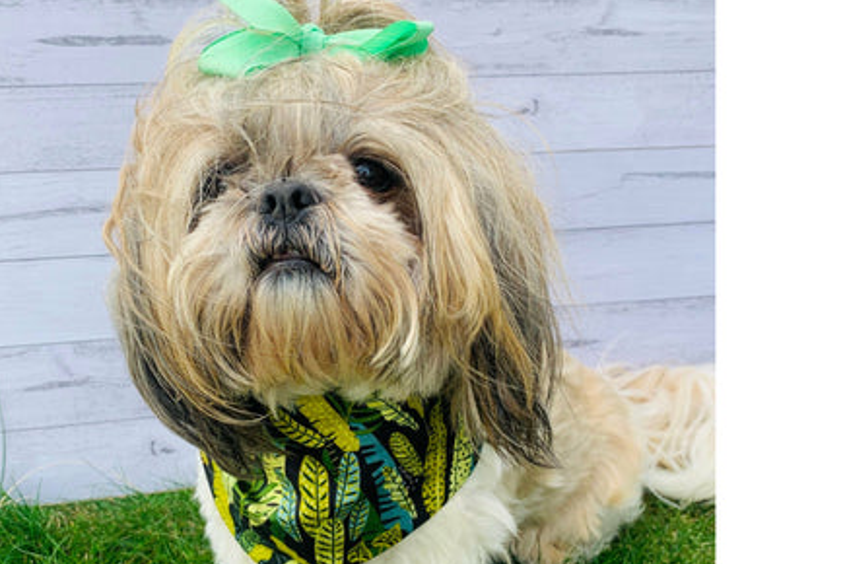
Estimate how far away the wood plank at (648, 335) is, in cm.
86.0
